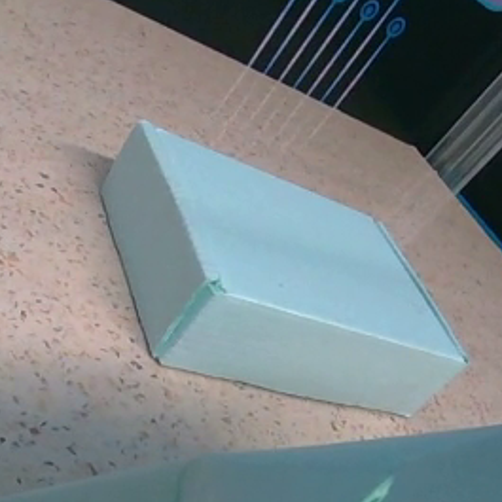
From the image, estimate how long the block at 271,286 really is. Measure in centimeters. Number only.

16.9

